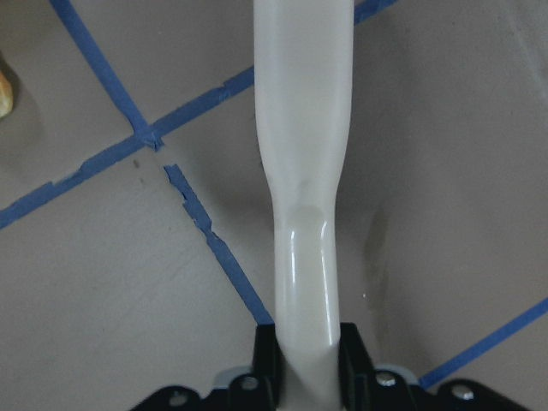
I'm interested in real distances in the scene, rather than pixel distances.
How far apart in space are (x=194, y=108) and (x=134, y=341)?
151 millimetres

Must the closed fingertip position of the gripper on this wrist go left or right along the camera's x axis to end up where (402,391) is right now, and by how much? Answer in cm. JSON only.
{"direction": "right", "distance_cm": 2.2}

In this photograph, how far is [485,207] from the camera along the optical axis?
0.899 ft

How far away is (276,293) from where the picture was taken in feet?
0.51

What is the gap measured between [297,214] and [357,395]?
0.07m

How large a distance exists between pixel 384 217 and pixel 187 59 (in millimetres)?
159

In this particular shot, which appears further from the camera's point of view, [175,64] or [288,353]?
[175,64]

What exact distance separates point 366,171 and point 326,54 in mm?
116

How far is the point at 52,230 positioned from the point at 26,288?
0.130 ft

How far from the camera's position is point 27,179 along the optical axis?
23.3 cm

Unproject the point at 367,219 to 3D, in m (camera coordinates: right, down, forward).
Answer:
(0.061, 0.009, 0.264)

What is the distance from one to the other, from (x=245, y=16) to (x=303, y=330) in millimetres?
185

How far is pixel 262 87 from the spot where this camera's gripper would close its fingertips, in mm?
106

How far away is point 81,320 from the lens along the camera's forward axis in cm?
24.8

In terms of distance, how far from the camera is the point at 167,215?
24.6 cm

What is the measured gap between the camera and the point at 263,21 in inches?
6.27

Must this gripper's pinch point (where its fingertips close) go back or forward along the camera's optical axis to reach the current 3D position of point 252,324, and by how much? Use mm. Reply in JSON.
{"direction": "forward", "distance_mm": 103}

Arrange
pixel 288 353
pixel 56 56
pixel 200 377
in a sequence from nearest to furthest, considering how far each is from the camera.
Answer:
1. pixel 288 353
2. pixel 56 56
3. pixel 200 377

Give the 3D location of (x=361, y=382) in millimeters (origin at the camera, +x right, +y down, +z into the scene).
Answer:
(24, 50, 112)

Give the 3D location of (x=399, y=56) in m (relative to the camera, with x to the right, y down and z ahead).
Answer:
(0.078, -0.095, 0.252)

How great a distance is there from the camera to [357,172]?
259 mm

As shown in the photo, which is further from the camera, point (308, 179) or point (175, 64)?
point (175, 64)

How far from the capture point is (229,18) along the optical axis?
23.6cm

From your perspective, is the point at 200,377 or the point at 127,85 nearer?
the point at 127,85

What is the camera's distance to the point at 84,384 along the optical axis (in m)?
0.25

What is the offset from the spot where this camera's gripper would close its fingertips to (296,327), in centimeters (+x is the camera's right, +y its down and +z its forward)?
(-0.4, -1.3, -1.3)

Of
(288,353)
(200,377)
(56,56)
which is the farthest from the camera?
(200,377)
